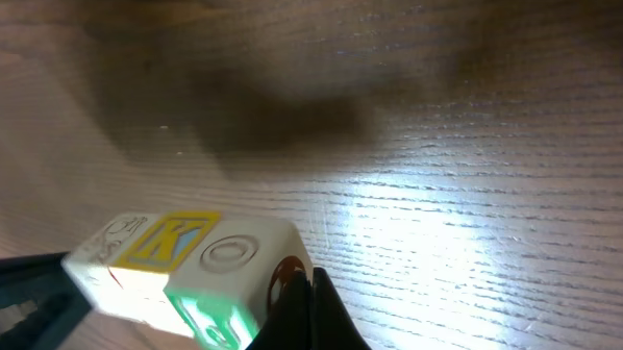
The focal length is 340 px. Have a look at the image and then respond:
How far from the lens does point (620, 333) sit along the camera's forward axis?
129mm

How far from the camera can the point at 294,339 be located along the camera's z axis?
0.060m

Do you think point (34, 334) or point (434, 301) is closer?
point (34, 334)

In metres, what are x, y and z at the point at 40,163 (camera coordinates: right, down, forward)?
(-0.225, -0.010, 0.270)

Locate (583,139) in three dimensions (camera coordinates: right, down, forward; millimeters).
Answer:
(92, -12, 116)

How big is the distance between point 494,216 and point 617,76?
0.195 feet

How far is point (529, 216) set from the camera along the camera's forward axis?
130 mm

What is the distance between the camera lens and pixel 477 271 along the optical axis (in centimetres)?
14.4

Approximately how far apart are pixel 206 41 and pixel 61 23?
0.119 m

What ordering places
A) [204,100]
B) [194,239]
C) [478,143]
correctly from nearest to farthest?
[194,239], [478,143], [204,100]

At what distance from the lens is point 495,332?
14.9cm

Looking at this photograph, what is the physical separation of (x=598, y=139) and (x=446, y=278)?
0.077m

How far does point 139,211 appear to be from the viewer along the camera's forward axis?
0.231 metres

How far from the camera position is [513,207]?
0.431ft

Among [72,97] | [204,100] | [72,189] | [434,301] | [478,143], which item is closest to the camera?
[478,143]

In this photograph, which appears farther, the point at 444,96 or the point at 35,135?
the point at 35,135

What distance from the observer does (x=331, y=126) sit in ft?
0.501

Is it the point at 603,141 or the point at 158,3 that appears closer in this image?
the point at 603,141

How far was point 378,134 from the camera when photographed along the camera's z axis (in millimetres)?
145

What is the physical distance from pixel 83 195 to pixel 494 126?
279 mm

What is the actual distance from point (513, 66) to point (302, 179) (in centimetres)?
9.8

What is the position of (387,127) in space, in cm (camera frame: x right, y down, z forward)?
(3.2, -2.0, 14.2)

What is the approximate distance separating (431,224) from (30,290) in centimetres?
15.8
